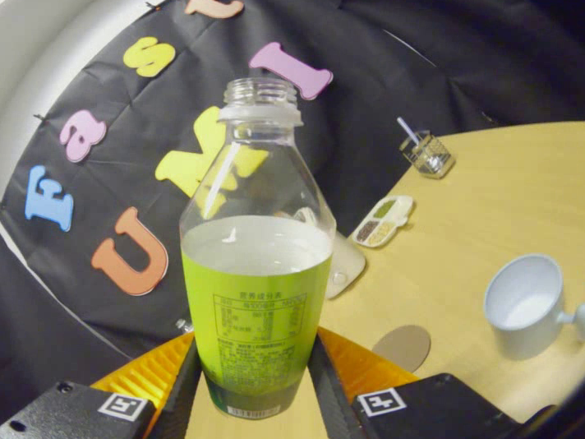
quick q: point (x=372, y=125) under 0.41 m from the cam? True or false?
False
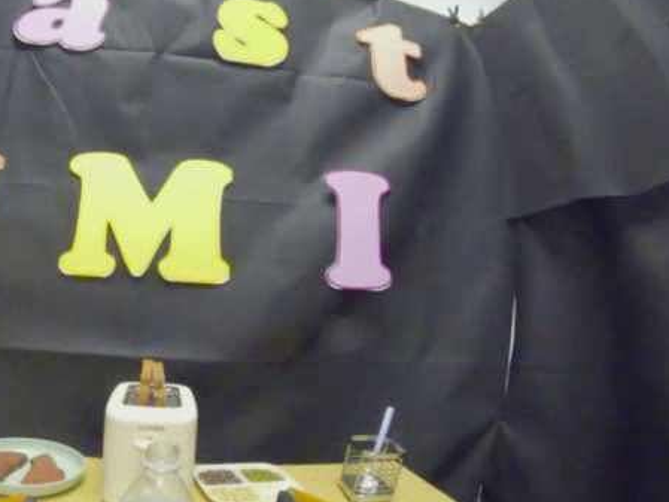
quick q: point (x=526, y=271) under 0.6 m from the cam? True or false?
False
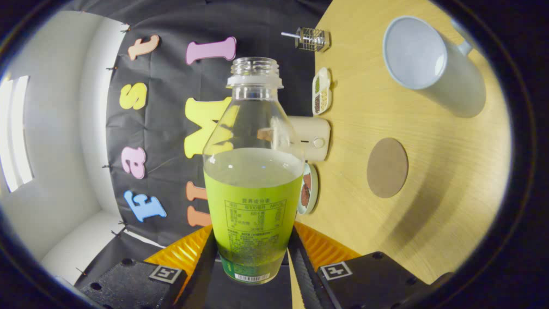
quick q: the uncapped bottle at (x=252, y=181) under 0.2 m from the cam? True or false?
True
